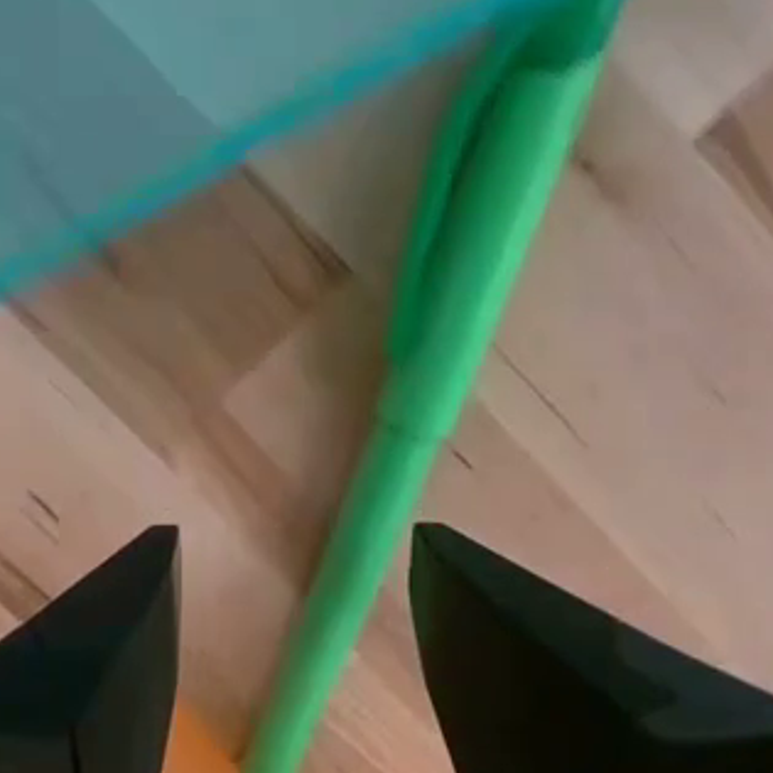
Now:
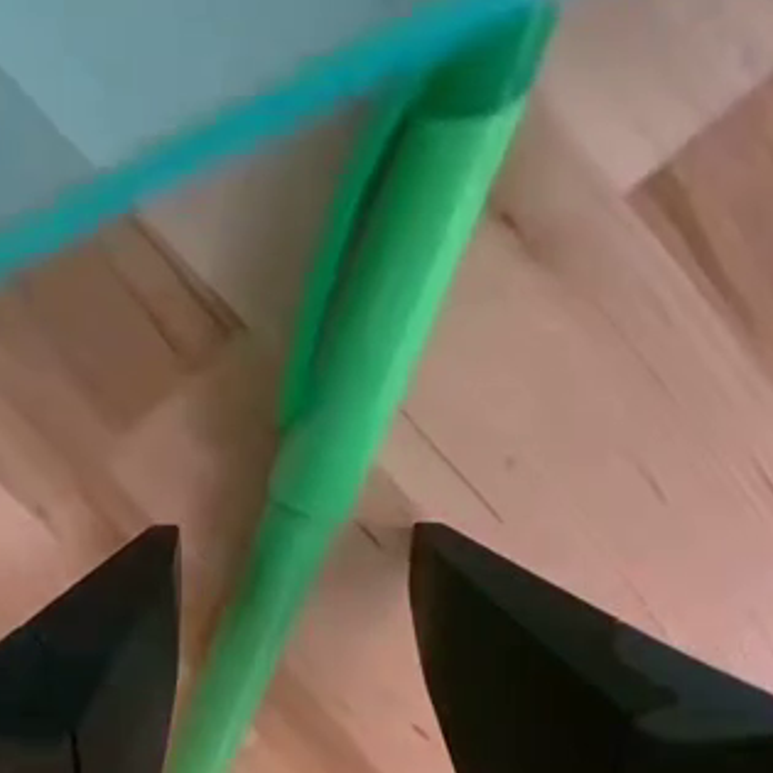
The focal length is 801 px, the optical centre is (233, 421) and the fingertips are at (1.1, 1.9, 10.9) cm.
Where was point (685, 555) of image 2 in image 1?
[757, 470]
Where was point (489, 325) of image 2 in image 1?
[573, 262]
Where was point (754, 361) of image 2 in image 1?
out of view
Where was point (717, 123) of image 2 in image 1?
[772, 72]
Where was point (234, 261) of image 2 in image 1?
[342, 210]
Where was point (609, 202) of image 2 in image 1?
[679, 146]
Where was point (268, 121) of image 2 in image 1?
[357, 88]
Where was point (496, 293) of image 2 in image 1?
[579, 233]
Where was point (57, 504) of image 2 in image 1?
[178, 444]
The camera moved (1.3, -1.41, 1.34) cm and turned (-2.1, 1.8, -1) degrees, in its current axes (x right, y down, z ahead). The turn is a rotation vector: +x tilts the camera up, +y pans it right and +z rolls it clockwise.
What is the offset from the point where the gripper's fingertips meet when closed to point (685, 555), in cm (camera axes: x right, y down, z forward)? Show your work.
In image 1: (757, 470)
Lens distortion: small
Corrected for the turn = (757, 470) rotated by (2.1, -1.8, 1) degrees = (720, 449)
Disparity in y = 449 − 555 = -106 px
Pixels from centre = 449 − 421 = 28 px
Depth = (focal length × move down − pixels from centre × move ahead) / disparity = (801 × (-1.41) − 28 × 1.34) / (-106) = (-1129.41 − 37.52) / (-106) = -1166.93 / (-106) = 11.0 cm
Right of the camera = (x − centre x) × depth / focal length = (685 − 233) × 11.0 / 801 = 6.2 cm
Down from the camera = (y − centre y) × depth / focal length = (555 − 421) × 11.0 / 801 = 1.8 cm
Offset = (right, down, depth) − fingertips = (6.2, 1.8, 11.0) − (1.1, 1.9, 10.9) = (5.1, -0.1, 0.1) cm
Between the fingers? no
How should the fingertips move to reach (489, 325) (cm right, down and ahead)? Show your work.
In image 1: (573, 262)
Lens distortion: small
Corrected for the turn = (573, 262) rotated by (2.1, -1.8, 1) degrees = (549, 239)
Disparity in y = 239 − 325 = -86 px
Pixels from centre = 239 − 421 = -182 px
Depth = (focal length × move down − pixels from centre × move ahead) / disparity = (801 × (-1.41) − (-182) × 1.34) / (-86) = (-1129.41 − (-243.88)) / (-86) = -885.53 / (-86) = 10.3 cm
Right of the camera = (x − centre x) × depth / focal length = (489 − 233) × 10.3 / 801 = 3.3 cm
Down from the camera = (y − centre y) × depth / focal length = (325 − 421) × 10.3 / 801 = -1.2 cm
Offset = (right, down, depth) − fingertips = (3.3, -1.2, 10.3) − (1.1, 1.9, 10.9) = (2.2, -3.1, -0.6) cm
Between the fingers? no
